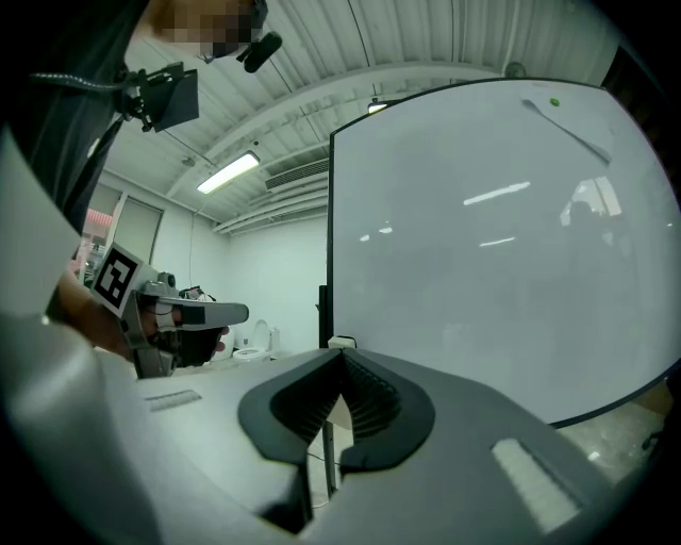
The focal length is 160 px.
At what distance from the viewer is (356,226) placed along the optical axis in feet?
1.278

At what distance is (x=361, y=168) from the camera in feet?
1.323

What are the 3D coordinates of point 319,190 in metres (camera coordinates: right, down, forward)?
(-0.310, -1.101, 2.069)

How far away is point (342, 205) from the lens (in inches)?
16.69

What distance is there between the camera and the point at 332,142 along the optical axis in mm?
492

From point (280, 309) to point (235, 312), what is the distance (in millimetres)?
2639

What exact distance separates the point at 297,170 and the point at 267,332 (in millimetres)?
2182

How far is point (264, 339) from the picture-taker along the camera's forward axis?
202.9cm

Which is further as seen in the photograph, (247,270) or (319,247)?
(247,270)

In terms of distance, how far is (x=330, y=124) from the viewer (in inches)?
51.79

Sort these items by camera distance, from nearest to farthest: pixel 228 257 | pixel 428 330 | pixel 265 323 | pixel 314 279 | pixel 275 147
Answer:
pixel 428 330, pixel 275 147, pixel 265 323, pixel 314 279, pixel 228 257

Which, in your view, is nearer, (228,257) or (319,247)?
(319,247)

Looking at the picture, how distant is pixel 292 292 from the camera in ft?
8.321

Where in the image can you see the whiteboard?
(500, 246)

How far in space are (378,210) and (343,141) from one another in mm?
324

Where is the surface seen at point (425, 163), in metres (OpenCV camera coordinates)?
(0.189, -0.244, 0.305)

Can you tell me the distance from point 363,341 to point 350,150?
0.542 m

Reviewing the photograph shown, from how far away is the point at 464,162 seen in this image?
0.835 ft
